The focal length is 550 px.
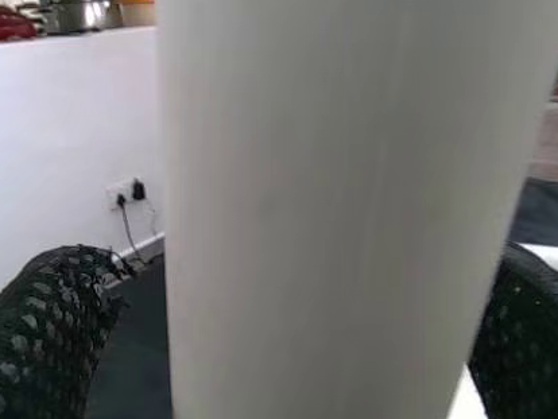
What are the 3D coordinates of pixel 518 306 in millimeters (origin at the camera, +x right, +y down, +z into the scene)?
(33, 14, 79)

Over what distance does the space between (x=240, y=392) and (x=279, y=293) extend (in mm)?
14

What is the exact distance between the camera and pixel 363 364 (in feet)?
0.194

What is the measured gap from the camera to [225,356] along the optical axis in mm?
61

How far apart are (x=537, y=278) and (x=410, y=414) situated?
0.031 meters

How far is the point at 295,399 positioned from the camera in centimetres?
6.1

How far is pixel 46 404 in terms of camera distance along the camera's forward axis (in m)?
0.063

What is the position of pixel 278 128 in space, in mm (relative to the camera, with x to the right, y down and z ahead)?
(0, -7, 49)

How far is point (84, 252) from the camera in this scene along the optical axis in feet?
0.300

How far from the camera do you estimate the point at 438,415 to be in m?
0.064

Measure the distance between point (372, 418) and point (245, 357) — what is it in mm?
16

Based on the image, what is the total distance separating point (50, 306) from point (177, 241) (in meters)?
0.025

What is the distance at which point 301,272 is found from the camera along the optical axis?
5.5 cm

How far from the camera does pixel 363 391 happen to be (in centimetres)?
6.0

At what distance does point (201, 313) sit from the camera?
0.062 metres

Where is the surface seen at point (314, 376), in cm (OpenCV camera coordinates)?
(0.4, 1.9, 6.0)
